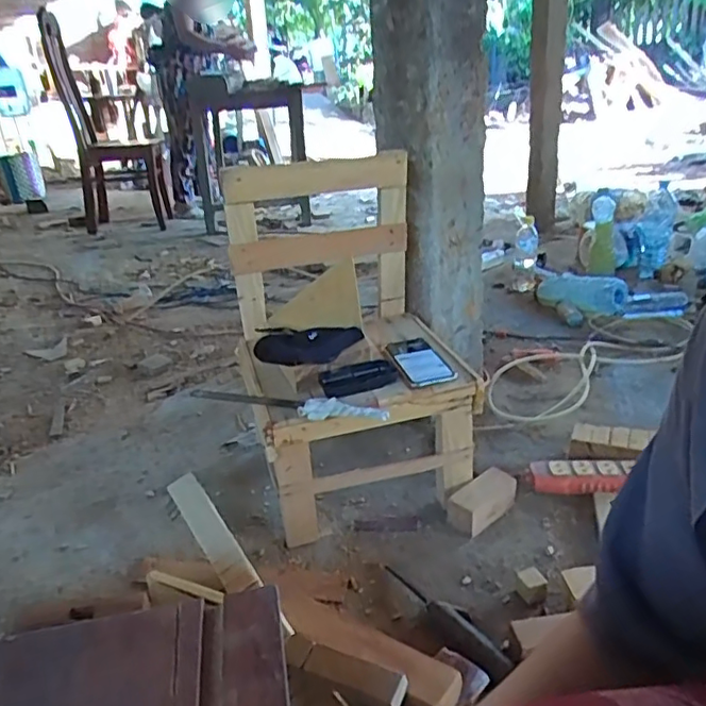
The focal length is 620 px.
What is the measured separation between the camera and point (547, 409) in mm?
1248

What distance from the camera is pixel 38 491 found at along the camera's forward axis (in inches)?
45.04

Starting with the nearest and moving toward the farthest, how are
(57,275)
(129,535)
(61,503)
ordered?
1. (129,535)
2. (61,503)
3. (57,275)

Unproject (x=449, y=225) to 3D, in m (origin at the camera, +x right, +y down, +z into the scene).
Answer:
(0.174, -0.229, 1.115)

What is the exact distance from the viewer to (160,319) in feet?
6.671

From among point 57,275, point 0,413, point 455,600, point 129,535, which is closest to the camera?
point 455,600

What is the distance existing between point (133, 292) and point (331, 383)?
1696 mm

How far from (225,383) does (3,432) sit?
1.636 feet

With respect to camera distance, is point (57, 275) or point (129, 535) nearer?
point (129, 535)

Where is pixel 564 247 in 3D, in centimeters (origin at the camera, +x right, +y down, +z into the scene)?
(94.7, -47.5, 277.1)

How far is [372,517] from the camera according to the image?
0.989 m

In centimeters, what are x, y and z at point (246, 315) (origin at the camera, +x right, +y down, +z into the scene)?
(-18.2, -6.4, 105.0)

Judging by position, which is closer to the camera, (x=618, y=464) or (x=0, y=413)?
(x=618, y=464)

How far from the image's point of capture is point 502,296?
1984 millimetres

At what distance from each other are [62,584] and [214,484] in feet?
0.939

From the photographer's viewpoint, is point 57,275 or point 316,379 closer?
point 316,379

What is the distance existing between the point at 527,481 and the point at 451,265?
40.6cm

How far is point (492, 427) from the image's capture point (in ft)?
3.975

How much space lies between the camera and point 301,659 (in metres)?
0.666

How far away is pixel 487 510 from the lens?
0.949m

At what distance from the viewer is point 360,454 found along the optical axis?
3.789ft

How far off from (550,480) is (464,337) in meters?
0.343

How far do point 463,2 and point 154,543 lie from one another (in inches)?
39.37
